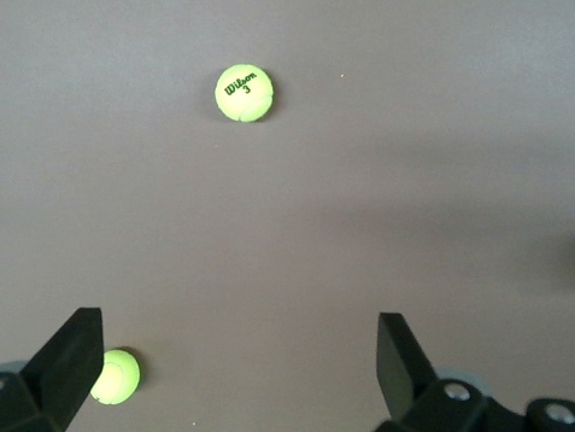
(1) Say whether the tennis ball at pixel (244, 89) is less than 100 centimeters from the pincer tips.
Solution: yes
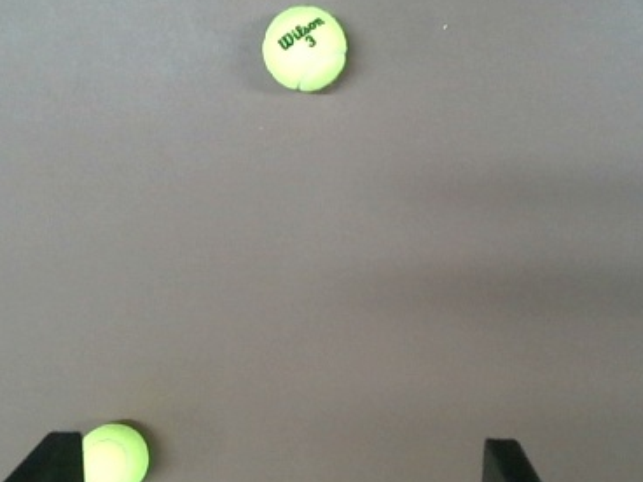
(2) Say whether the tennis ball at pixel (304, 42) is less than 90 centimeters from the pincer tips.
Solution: yes
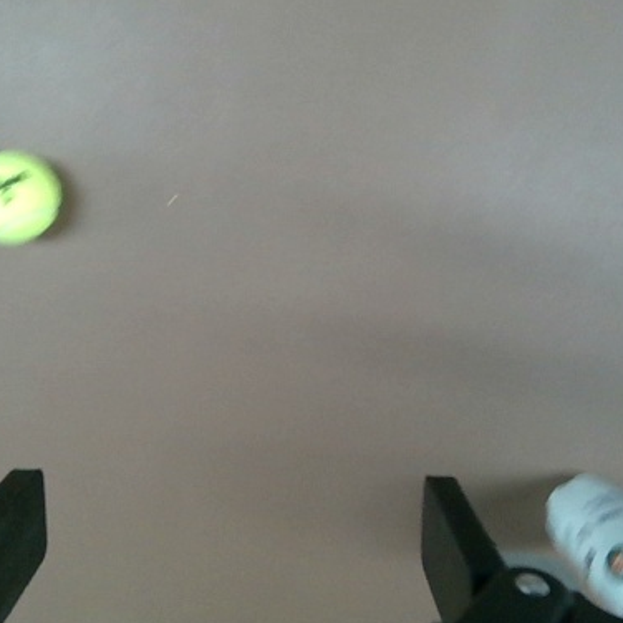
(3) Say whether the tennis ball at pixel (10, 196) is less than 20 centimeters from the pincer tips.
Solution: no
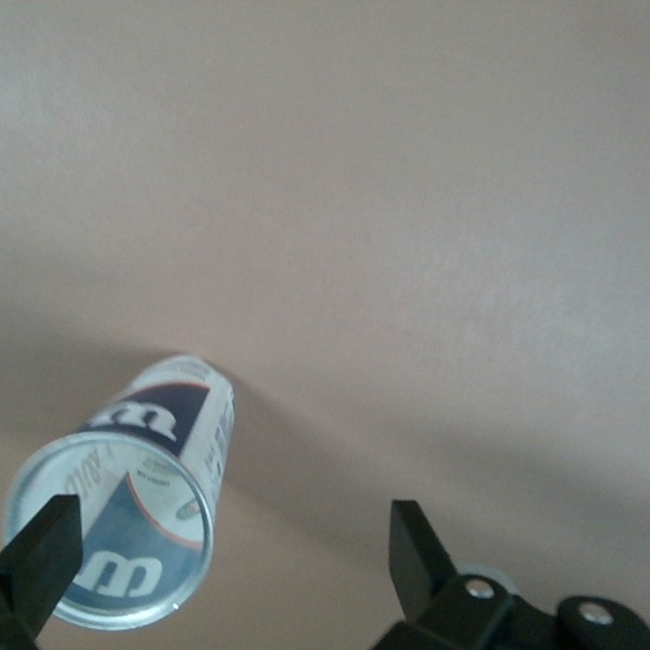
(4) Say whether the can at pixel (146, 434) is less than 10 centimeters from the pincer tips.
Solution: yes
